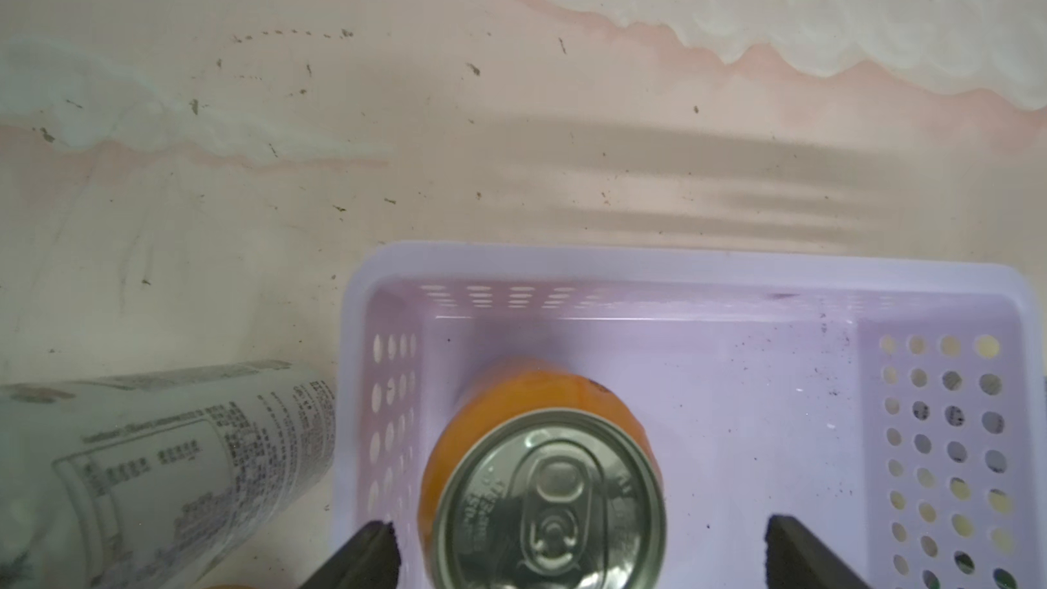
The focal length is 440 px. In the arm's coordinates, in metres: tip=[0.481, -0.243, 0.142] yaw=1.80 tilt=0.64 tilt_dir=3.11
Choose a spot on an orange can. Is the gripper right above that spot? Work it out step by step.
Orange can: at (543, 478)
Where the gripper would land: (575, 532)
Gap right in the image ≈ -0.008 m
Gap up in the image ≈ 0.011 m
Image right, in the arm's axes = (cos(yaw), sin(yaw)) = (cos(1.80), sin(1.80)) = (-0.227, 0.974)
Image up, in the arm's axes = (-sin(yaw), cos(yaw)) = (-0.974, -0.227)
Move = gap right * image right + gap up * image up = -0.008 * (-0.227, 0.974) + 0.011 * (-0.974, -0.227) = (-0.009, -0.010) m
New position = tip + move = (0.481, -0.243) + (-0.009, -0.010) = (0.472, -0.253) m
Distance to move = sqrt((-0.009)^2 + (-0.010)^2) = 0.013 m
Lined up (within 0.02 m)? 0.013 < 0.02, so yes
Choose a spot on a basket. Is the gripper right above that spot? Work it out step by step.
Basket: at (831, 390)
Where the gripper would land: (575, 532)
Gap right in the image ≈ 0.165 m
Gap up in the image ≈ 0.022 m
Image right, in the arm's axes = (cos(yaw), sin(yaw)) = (cos(1.80), sin(1.80)) = (-0.227, 0.974)
Image up, in the arm's axes = (-sin(yaw), cos(yaw)) = (-0.974, -0.227)
Move = gap right * image right + gap up * image up = 0.165 * (-0.227, 0.974) + 0.022 * (-0.974, -0.227) = (-0.059, 0.156) m
New position = tip + move = (0.481, -0.243) + (-0.059, 0.156) = (0.422, -0.087) m
Distance to move = sqrt((-0.059)^2 + 0.156^2) = 0.167 m
Lined up (within 0.02 m)? 0.167 >= 0.02, so no
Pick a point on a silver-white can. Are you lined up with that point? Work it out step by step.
Silver-white can: at (129, 473)
Where the gripper would land: (575, 532)
Gap right in the image ≈ -0.089 m
Gap up in the image ≈ 0.017 m
Image right, in the arm's axes = (cos(yaw), sin(yaw)) = (cos(1.80), sin(1.80)) = (-0.227, 0.974)
Image up, in the arm's axes = (-sin(yaw), cos(yaw)) = (-0.974, -0.227)
Move = gap right * image right + gap up * image up = -0.089 * (-0.227, 0.974) + 0.017 * (-0.974, -0.227) = (0.004, -0.091) m
New position = tip + move = (0.481, -0.243) + (0.004, -0.091) = (0.485, -0.334) m
Distance to move = sqrt(0.004^2 + (-0.091)^2) = 0.091 m
Lined up (within 0.02 m)? 0.091 >= 0.02, so no
